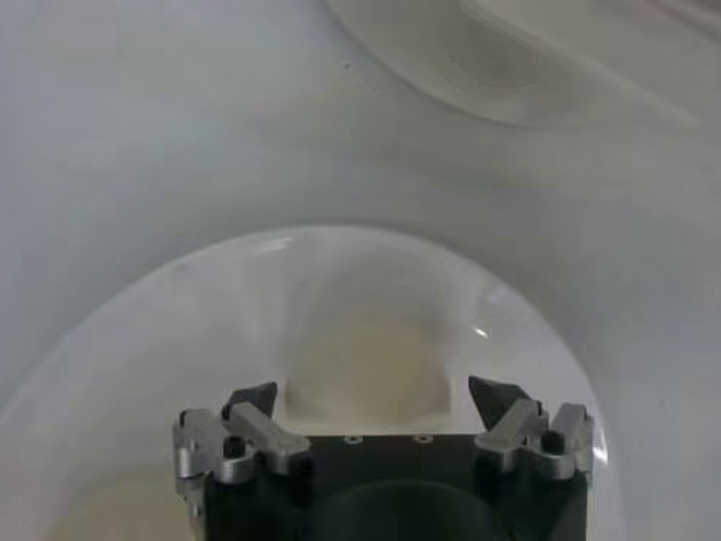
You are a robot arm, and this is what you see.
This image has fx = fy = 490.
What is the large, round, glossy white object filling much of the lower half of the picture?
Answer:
A white plate
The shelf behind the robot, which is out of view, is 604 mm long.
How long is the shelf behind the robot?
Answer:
604 mm
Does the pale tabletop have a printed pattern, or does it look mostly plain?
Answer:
Mostly plain
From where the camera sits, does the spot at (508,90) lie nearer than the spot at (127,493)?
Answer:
no
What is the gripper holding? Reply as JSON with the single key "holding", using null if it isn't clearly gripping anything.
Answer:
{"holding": null}
